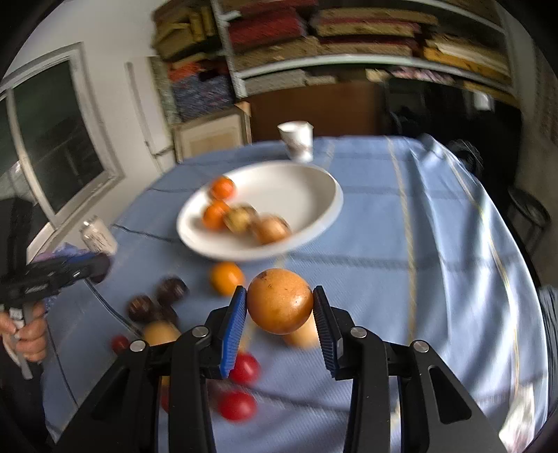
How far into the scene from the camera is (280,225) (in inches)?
10.23

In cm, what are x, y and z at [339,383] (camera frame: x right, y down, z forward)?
(4.9, 12.2, 14.5)

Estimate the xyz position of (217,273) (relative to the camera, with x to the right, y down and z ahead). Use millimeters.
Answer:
(-67, 38, 221)

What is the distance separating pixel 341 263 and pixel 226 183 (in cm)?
25.0

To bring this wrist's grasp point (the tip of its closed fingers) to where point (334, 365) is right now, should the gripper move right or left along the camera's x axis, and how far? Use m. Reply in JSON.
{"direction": "right", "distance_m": 0.019}

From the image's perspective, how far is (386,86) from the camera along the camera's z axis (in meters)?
0.803

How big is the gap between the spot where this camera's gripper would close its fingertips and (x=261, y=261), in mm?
142

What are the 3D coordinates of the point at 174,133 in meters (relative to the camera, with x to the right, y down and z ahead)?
(-0.824, -0.812, 1.391)

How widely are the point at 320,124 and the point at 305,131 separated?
846 mm

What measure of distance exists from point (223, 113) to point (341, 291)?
1.459 meters

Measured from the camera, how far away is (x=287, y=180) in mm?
395

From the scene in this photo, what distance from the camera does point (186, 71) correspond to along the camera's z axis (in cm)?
116.8

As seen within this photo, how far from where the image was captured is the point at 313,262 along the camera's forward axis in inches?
9.98

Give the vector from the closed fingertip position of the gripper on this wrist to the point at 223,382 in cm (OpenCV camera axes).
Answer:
(-5.4, 9.8, 3.3)

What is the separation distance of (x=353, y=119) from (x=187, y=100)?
1.253m

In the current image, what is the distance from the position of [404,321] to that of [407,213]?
0.178m

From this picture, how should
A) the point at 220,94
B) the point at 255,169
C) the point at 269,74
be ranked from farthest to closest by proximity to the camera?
the point at 220,94 → the point at 269,74 → the point at 255,169

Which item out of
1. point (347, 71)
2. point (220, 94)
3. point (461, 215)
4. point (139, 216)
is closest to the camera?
point (461, 215)

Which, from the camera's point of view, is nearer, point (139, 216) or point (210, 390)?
point (210, 390)

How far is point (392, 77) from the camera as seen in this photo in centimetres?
75.8

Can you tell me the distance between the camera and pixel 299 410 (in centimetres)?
13.3

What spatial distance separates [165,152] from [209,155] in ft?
3.479

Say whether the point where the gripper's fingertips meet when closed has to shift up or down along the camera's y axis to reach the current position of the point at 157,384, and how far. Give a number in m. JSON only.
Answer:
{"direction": "down", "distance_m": 0.019}

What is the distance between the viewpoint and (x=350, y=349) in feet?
0.238

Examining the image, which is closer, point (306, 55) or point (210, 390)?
point (210, 390)

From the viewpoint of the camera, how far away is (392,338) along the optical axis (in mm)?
163

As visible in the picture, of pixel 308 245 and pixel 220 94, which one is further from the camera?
pixel 220 94
